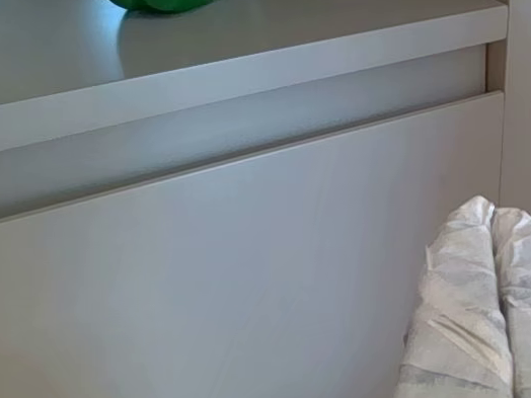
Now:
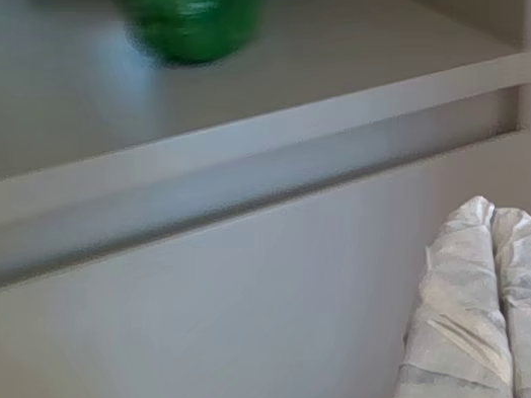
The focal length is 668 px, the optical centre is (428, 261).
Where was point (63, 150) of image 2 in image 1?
[17, 89]
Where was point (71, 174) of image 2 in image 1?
[24, 113]
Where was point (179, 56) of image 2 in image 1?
[150, 5]
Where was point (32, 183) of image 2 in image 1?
out of view
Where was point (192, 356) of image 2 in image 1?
[159, 317]
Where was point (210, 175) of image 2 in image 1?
[176, 124]
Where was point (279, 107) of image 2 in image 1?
[247, 53]
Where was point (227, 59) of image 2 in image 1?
[200, 11]
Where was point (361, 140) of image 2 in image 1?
[336, 93]
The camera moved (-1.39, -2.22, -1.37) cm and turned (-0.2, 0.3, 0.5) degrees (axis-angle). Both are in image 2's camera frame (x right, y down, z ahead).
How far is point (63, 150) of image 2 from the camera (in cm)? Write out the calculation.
Match in image 1: (17, 89)
Lens distortion: small
With the camera's turn undone = (17, 89) rotated by (0.2, -0.3, -0.5) degrees = (10, 90)
Parallax in y = 90 - 150 = -60 px
Pixels from centre = 90 - 261 = -171 px
Depth = (focal length × move down - pixels from centre × move ahead) / parallax = (668 × (-2.22) - (-171) × (-1.37)) / (-60) = (-1482.96 - 234.27) / (-60) = -1717.23 / (-60) = 28.6 cm
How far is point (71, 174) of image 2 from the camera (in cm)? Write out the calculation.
Match in image 1: (24, 113)
Lens distortion: small
With the camera's turn undone = (24, 113) rotated by (0.2, -0.3, -0.5) degrees = (18, 114)
Parallax in y = 114 - 174 = -60 px
Pixels from centre = 114 - 261 = -147 px
Depth = (focal length × move down - pixels from centre × move ahead) / parallax = (668 × (-2.22) - (-147) × (-1.37)) / (-60) = (-1482.96 - 201.39) / (-60) = -1684.35 / (-60) = 28.1 cm
